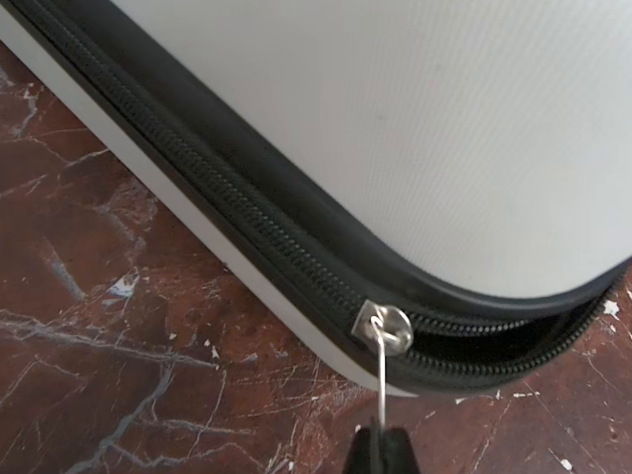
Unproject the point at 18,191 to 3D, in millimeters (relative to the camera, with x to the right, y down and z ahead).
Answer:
(-145, -23, 247)

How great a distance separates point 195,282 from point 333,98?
0.551 ft

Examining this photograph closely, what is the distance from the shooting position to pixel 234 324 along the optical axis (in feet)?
0.731

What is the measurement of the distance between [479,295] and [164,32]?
92 mm

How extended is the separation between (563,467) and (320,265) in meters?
0.173

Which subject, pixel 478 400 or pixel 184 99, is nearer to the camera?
pixel 184 99

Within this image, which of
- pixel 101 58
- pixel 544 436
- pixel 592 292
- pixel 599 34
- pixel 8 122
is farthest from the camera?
pixel 8 122

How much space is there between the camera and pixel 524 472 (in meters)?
0.199

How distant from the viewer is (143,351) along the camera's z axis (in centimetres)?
21.7

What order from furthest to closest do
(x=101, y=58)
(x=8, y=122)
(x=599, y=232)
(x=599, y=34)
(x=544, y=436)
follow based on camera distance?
1. (x=8, y=122)
2. (x=544, y=436)
3. (x=101, y=58)
4. (x=599, y=232)
5. (x=599, y=34)

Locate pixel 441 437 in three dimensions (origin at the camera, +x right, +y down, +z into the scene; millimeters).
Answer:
(58, 85, 204)

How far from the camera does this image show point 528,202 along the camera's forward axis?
0.071m

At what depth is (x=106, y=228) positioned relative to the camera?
0.240 meters

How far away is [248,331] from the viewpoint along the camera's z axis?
0.726ft

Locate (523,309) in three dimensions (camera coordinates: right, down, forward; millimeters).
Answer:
(47, 15, 97)

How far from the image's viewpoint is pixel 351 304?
4.21 inches

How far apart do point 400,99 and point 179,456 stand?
180mm

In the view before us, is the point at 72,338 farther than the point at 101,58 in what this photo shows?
Yes

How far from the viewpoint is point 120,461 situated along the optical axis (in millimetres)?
200

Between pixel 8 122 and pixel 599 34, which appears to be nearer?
pixel 599 34

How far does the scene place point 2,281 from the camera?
229 mm

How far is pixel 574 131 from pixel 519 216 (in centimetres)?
1.9

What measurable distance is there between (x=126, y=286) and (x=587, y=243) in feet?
0.676
